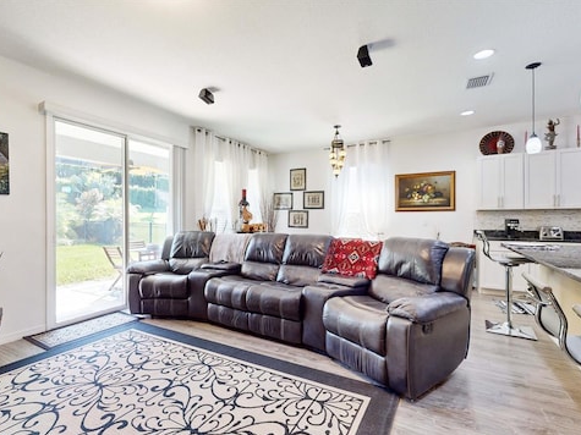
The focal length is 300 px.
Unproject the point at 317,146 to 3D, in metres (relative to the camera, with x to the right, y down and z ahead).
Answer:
(0.56, -1.53, 6.37)

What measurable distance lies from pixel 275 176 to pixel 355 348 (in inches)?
207

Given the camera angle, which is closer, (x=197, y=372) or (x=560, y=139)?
(x=197, y=372)

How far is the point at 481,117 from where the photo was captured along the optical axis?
463 cm

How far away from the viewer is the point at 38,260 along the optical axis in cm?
301

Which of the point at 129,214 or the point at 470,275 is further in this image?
the point at 129,214

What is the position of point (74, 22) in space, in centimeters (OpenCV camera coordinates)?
(-169, -152, 225)

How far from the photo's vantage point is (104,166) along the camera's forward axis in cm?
370

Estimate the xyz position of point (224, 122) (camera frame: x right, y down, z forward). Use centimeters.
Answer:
(-108, -153, 476)

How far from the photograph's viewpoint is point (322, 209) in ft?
21.4

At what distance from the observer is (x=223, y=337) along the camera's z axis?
2.98 m

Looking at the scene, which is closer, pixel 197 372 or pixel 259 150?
pixel 197 372

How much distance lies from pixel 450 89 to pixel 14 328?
17.5 feet

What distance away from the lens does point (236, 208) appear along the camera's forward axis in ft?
18.9

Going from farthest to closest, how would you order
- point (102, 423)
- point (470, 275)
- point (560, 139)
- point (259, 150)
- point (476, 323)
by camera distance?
point (259, 150)
point (560, 139)
point (476, 323)
point (470, 275)
point (102, 423)

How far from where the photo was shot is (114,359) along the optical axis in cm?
244

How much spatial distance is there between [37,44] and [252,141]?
3679 mm

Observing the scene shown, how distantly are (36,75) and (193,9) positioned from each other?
6.89 ft

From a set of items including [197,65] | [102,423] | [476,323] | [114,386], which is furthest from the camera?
[476,323]

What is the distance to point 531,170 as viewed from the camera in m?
4.70

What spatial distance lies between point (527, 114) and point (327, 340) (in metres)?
4.50

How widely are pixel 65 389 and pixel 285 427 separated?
157cm

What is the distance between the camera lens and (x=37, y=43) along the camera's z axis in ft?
8.23
